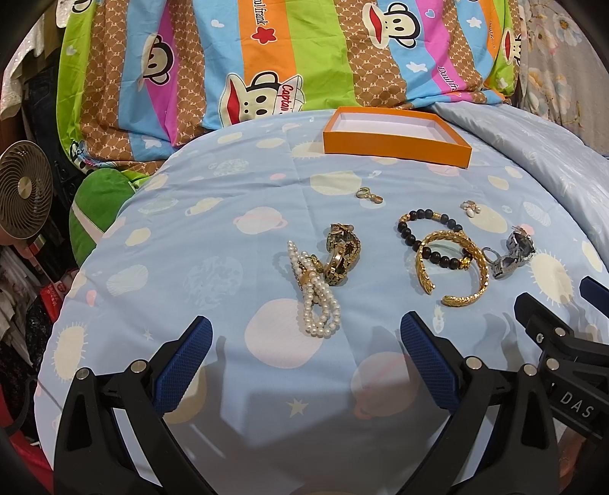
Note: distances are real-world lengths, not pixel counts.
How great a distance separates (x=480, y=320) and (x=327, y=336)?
0.102 meters

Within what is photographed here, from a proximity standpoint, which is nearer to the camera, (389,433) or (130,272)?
(389,433)

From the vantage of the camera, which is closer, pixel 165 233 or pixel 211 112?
pixel 165 233

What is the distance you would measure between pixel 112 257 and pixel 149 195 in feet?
0.418

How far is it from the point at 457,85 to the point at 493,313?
730 millimetres

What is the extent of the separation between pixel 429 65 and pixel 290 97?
431 mm

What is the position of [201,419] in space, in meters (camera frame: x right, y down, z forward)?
(-0.057, 0.096, 0.094)

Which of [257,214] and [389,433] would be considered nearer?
[389,433]

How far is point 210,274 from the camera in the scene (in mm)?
170

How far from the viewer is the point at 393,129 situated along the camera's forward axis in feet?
1.219

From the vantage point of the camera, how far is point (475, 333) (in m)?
0.110

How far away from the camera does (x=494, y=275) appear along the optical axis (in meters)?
0.136

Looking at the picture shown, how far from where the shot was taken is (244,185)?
0.857ft

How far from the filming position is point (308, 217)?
20.5 cm

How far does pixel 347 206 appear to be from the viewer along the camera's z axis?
0.212 m

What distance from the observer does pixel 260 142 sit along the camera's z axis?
0.362 m

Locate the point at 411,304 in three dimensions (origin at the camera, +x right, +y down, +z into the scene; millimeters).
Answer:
(67, 36, 134)
